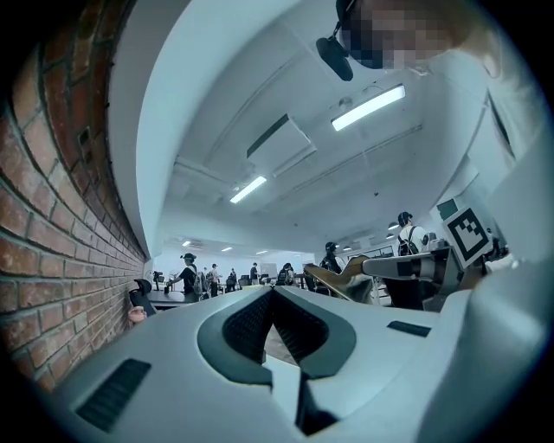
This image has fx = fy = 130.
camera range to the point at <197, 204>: 3.3m
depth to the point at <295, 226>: 5.7m
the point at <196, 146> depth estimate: 1.9m
